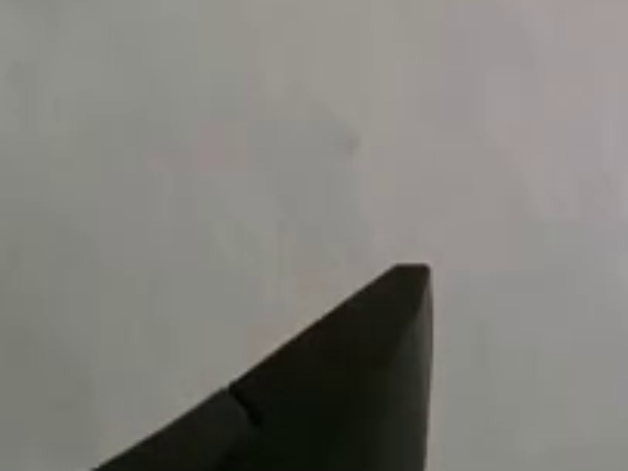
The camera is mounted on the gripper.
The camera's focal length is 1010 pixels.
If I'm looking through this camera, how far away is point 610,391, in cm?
~33.2 centimeters.
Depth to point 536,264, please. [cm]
~34.8 centimeters.
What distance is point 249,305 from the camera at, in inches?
~15.1 inches.
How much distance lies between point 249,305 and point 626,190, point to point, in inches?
~5.7 inches.
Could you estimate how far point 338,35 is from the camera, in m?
~0.391 meters.
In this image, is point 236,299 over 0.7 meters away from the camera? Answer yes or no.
No.
